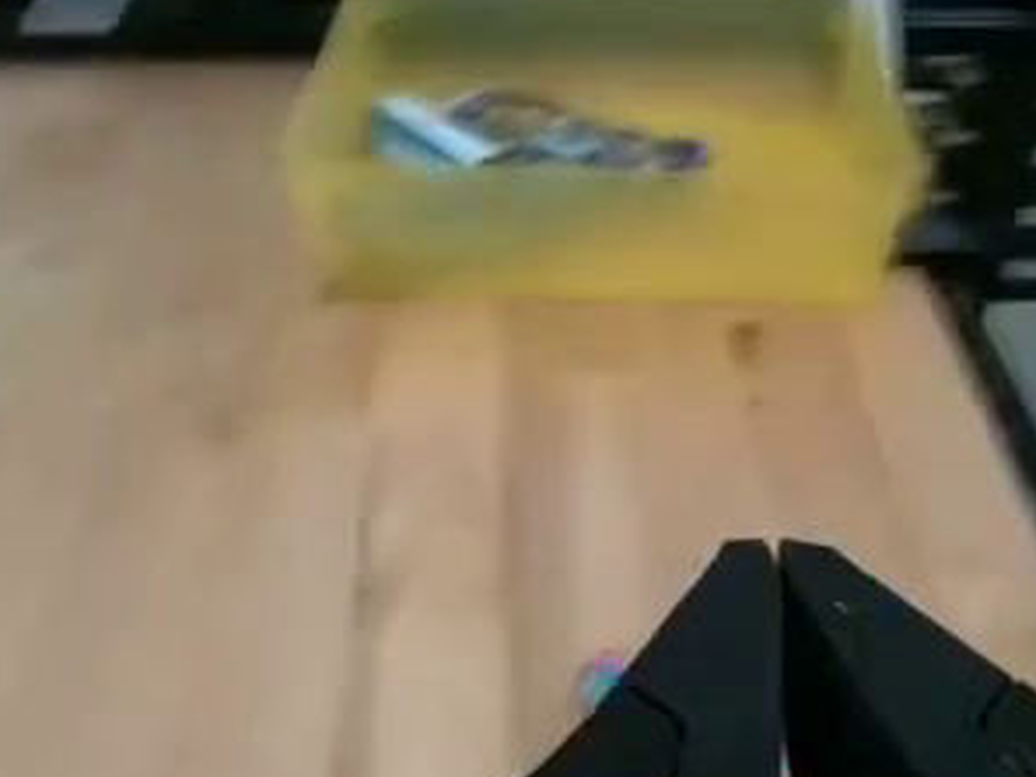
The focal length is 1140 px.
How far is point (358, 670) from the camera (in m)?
0.34
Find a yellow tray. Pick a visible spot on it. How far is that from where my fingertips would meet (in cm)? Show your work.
Where the fingertips would meet: at (765, 573), depth ~ 11.0 cm
Yellow tray: at (733, 64), depth ~ 59.8 cm
Ahead = object depth - fingertip depth = 59.8 - 11.0 = 48.8 cm
Right of the fingertips ~ 2.8 cm
Down from the fingertips ~ -18.3 cm
Total distance = sqrt(ahead**2 + right**2 + down**2) = sqrt(48.8**2 + 2.8**2 + (-18.3)**2) = 52.2 cm
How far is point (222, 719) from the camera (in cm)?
32.8
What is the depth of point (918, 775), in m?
0.06
